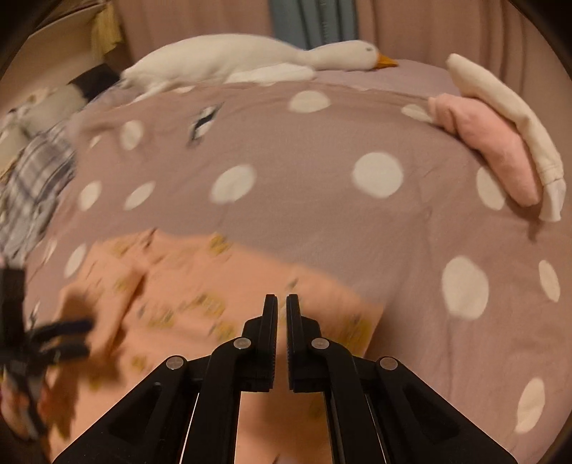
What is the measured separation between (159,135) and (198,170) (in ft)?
0.567

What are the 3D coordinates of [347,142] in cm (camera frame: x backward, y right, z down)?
(-26.0, 8.1, -13.6)

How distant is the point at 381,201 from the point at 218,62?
492mm

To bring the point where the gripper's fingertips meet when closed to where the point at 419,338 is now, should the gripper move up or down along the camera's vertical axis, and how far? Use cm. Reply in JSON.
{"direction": "down", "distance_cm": 3.3}

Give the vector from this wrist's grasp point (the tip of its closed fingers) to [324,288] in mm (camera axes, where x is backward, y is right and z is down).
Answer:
(-43, 30, -2)

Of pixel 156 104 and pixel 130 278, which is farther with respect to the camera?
pixel 156 104

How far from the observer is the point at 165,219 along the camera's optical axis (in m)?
0.271

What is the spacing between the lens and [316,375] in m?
0.069

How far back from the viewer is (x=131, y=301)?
7.64 inches

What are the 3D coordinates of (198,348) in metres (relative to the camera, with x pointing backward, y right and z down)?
(-0.158, -0.071, 0.084)

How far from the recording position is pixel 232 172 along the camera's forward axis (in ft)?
0.949

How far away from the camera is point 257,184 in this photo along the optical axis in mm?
268

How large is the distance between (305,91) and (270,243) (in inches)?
10.67

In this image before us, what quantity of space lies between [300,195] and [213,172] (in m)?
0.142

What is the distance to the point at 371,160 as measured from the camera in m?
0.247

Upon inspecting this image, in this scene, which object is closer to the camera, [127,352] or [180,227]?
[127,352]

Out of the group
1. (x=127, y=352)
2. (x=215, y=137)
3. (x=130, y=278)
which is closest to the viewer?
(x=127, y=352)

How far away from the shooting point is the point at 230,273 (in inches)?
7.68

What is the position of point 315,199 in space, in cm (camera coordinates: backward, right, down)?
(-24.0, 3.4, -5.2)

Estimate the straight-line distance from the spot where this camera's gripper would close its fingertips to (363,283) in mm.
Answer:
79

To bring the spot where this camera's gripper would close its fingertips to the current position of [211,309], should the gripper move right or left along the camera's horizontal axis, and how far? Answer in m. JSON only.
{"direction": "left", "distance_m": 0.065}

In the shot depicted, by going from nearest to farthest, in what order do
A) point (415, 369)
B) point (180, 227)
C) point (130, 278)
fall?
1. point (415, 369)
2. point (130, 278)
3. point (180, 227)

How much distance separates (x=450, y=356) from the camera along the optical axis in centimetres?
11.9

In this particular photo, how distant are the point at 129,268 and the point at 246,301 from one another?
16.4 cm

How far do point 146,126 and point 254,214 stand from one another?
1.177 ft

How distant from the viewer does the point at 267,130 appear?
0.960 ft

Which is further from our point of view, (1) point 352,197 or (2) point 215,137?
(2) point 215,137
